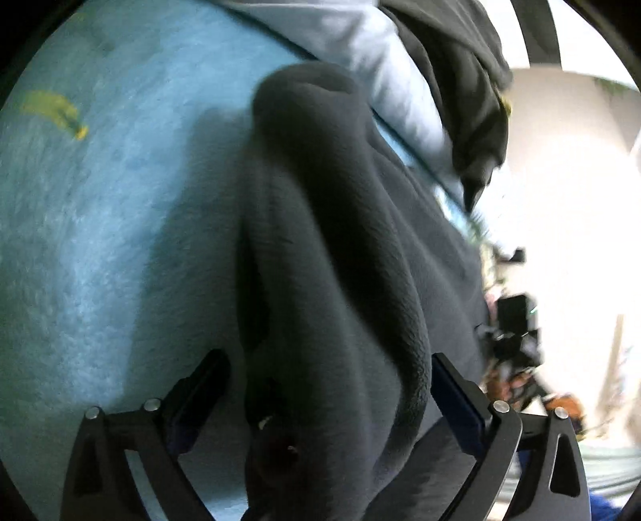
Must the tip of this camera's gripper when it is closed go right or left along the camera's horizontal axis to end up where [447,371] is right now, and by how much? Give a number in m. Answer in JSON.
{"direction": "right", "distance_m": 0.051}

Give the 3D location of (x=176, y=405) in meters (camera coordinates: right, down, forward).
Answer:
(-0.050, 0.044, 0.064)

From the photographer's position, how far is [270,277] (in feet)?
0.253

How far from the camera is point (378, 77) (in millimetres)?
140

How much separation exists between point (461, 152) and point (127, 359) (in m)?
0.363

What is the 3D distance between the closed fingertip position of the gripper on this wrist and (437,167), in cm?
27.6

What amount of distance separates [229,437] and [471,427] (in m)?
0.113

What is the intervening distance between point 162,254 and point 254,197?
0.046 m

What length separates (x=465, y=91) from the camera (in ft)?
0.629

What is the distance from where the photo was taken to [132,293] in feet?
0.248

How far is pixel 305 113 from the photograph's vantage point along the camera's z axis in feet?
0.261

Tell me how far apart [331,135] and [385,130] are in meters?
0.166

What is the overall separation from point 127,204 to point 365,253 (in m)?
0.094

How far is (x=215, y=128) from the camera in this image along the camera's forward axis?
94mm

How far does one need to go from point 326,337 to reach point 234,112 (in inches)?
4.54

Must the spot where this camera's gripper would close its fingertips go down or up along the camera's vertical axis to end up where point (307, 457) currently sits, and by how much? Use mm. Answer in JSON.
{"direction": "down", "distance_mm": 22}

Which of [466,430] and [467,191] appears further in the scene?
[467,191]

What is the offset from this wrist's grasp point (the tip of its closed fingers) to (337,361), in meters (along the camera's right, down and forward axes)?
(0.005, -0.010, -0.061)

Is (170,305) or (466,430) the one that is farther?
(170,305)

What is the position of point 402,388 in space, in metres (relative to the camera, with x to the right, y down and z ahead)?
(0.030, 0.041, 0.080)

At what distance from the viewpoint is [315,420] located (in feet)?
0.209

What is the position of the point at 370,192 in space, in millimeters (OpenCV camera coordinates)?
(17, -30, 81)

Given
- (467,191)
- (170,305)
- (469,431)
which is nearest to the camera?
(469,431)

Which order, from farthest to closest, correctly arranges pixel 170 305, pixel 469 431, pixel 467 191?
pixel 467 191
pixel 170 305
pixel 469 431

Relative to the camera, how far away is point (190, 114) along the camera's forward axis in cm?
8.3

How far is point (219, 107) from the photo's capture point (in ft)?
0.305
